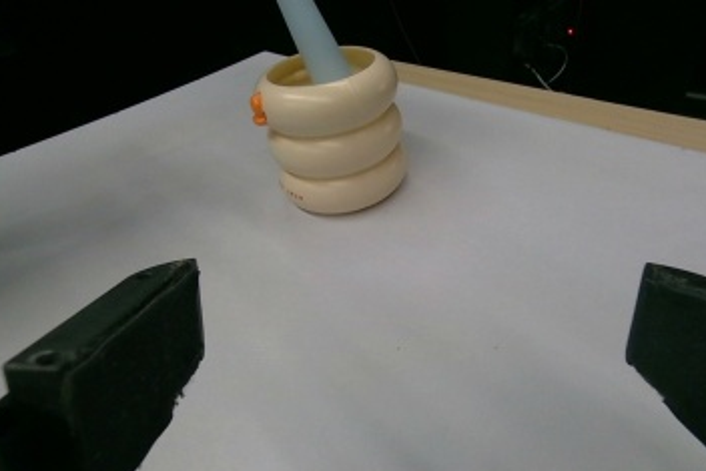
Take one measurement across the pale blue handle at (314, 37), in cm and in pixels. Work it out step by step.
True span ≈ 2.5 cm
Edge pixels: (297, 46), (329, 30)
Apparent span = √((329 − 297)² + (46 − 30)²) = 36 px
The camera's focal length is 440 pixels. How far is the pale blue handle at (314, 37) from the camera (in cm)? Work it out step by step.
Distance from the camera = focal length × true span ÷ apparent span = 440 × 2.5 ÷ 36 = 30.6 cm
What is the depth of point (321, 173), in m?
0.306
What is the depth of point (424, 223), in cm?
31.4
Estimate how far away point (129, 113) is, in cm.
57.7
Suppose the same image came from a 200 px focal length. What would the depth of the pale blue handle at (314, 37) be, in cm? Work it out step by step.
Distance from the camera = focal length × true span ÷ apparent span = 200 × 2.5 ÷ 36 = 13.9 cm
